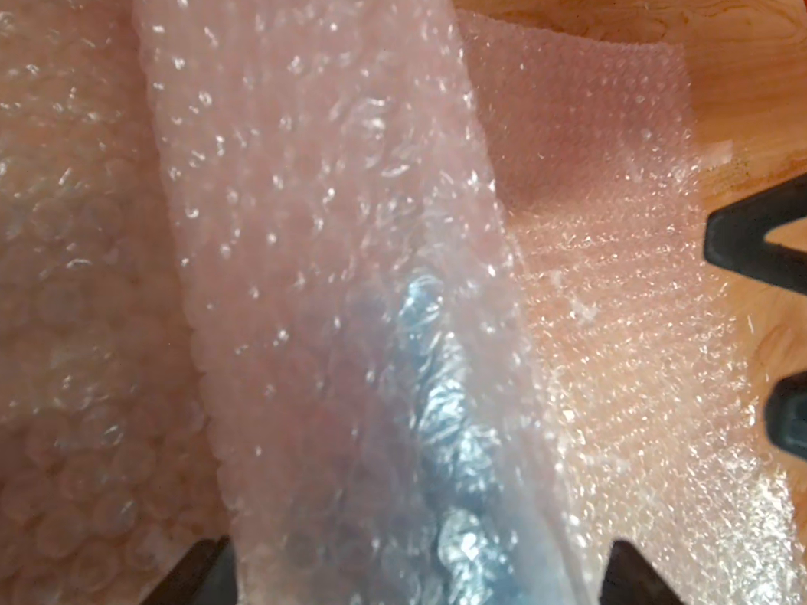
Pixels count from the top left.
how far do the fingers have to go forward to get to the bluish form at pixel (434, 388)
25 mm
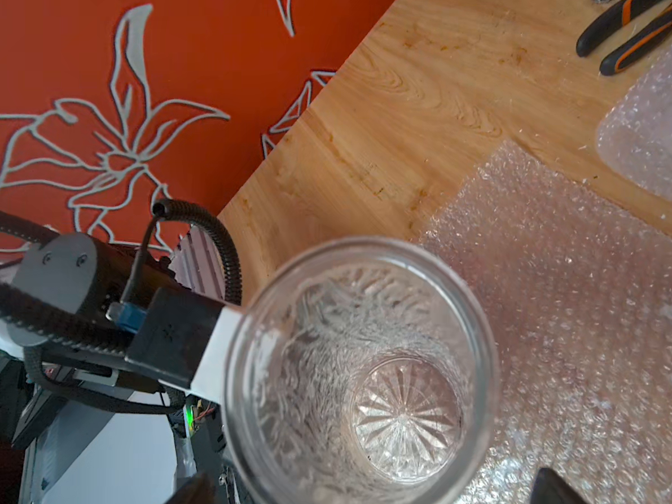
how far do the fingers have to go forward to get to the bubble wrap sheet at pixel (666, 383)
130 mm
